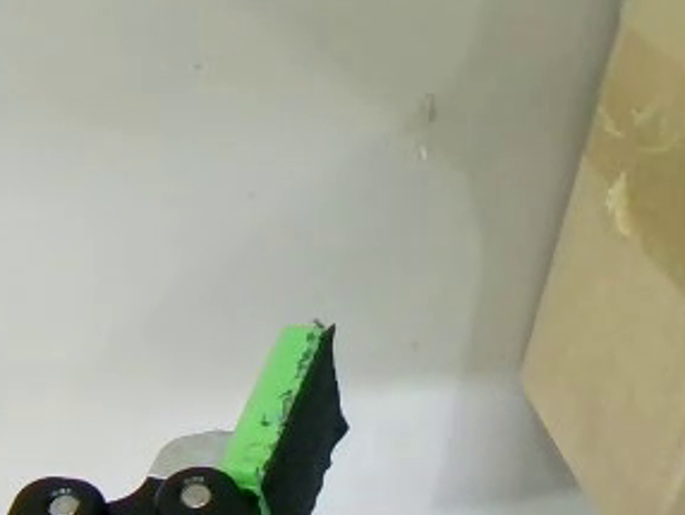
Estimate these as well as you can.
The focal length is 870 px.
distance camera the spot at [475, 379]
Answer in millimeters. 329 millimeters
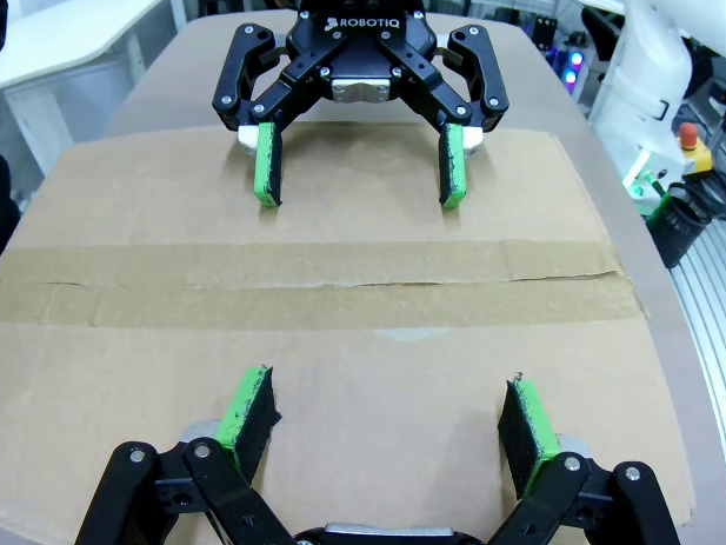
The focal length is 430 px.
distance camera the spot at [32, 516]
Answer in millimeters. 112 millimeters
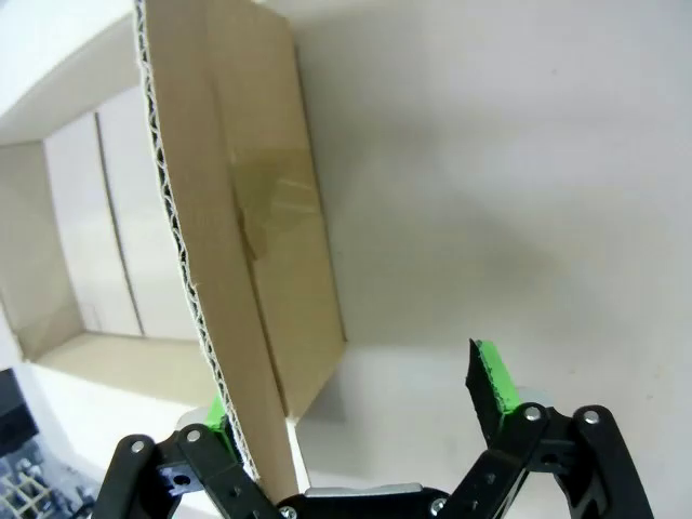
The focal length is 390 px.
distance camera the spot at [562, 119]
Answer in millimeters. 217 millimeters
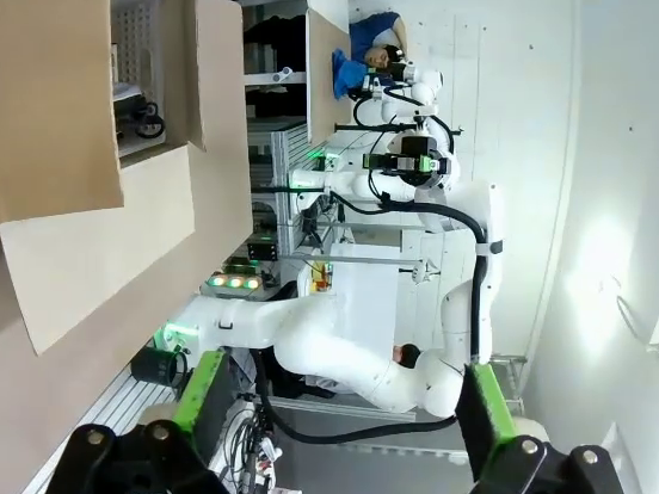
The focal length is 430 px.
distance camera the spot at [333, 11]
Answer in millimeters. 2004 millimeters
